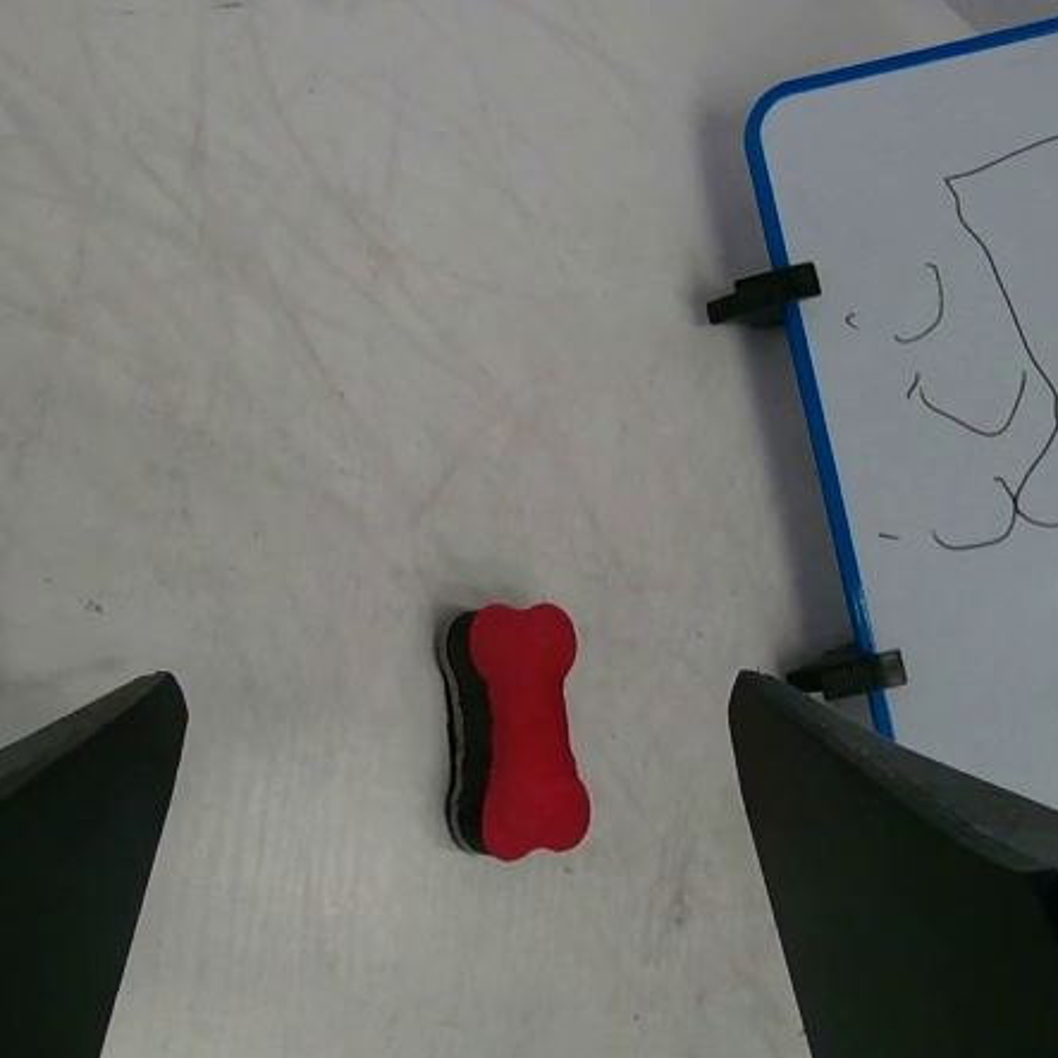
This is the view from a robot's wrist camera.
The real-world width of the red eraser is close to 3.4 cm.
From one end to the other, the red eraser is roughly 7.0 cm.
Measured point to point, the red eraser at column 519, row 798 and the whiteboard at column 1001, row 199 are 29.0 cm apart.
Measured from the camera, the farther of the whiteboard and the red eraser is the whiteboard.
